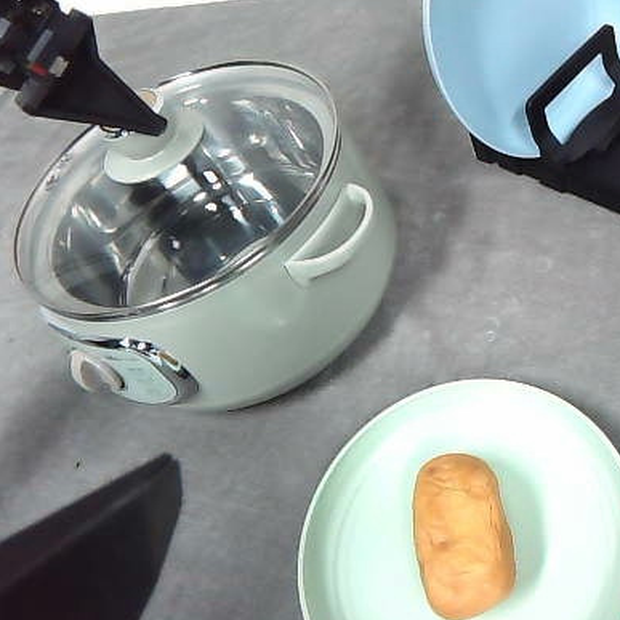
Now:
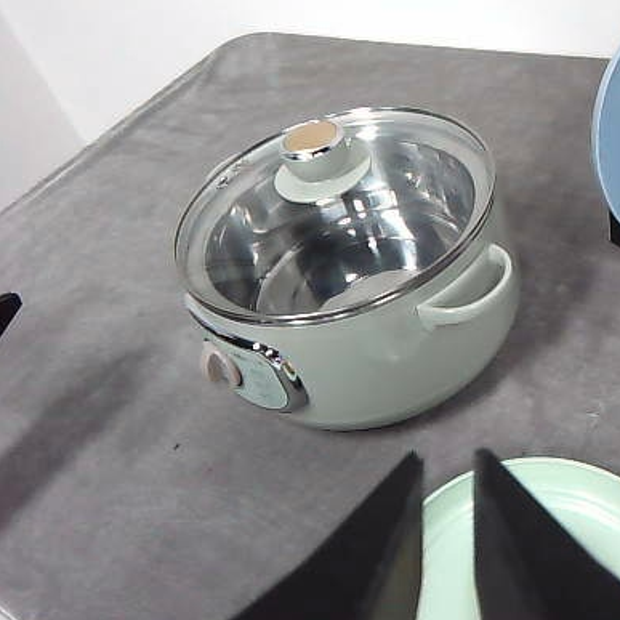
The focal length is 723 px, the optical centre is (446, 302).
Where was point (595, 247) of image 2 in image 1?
[463, 168]
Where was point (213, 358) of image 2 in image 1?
[85, 365]
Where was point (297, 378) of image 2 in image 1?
[180, 367]
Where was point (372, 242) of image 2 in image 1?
[236, 211]
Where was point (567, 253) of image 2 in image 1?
[437, 180]
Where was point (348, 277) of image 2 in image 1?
[219, 253]
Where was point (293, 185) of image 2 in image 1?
[126, 166]
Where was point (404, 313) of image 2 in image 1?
[274, 273]
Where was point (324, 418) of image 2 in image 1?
[220, 400]
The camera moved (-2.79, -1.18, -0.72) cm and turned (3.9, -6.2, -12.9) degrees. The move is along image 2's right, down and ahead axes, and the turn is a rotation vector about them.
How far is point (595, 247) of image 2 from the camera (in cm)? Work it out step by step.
Same point in image 1: (463, 168)
Lens distortion: small
Without the rotation = (463, 168) rotated by (-3.9, 6.2, 12.9) degrees = (565, 233)
Disparity in x = 565 - 595 = -30 px
Pixels from centre = 565 - 446 = 119 px
Depth = (focal length * move right - pixels from centre * move ahead) / disparity = (723 * (-2.79) - 119 * (-0.72)) / (-30) = (-2017.17 - (-85.68)) / (-30) = -1931.49 / (-30) = 64.4 cm
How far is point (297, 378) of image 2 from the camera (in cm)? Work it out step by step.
Same point in image 1: (180, 367)
Lens distortion: small
Without the rotation = (180, 367) rotated by (-3.9, 6.2, 12.9) degrees = (251, 363)
Disparity in x = 251 - 297 = -46 px
Pixels from centre = 251 - 446 = -195 px
Depth = (focal length * move right - pixels from centre * move ahead) / disparity = (723 * (-2.79) - (-195) * (-0.72)) / (-46) = (-2017.17 - 140.4) / (-46) = -2157.57 / (-46) = 46.9 cm
